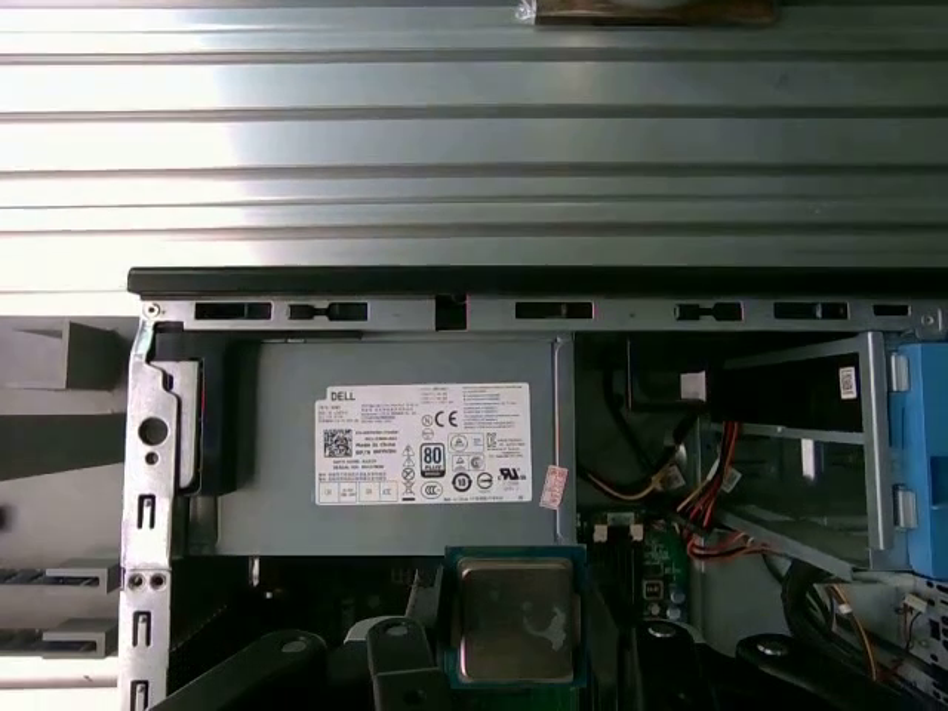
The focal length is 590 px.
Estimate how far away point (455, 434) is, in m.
0.211
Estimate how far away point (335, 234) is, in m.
0.378
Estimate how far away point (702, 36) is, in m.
0.391
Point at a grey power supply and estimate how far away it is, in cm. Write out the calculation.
Pixel: (433, 436)
Endpoints: (255, 445), (572, 445)
Span in the image = 572 − 255 = 317 px
Real span ≈ 11.4 cm
Distance from the camera = focal length × real span / span in the image = 590 × 11.4 / 317 = 21.2 cm
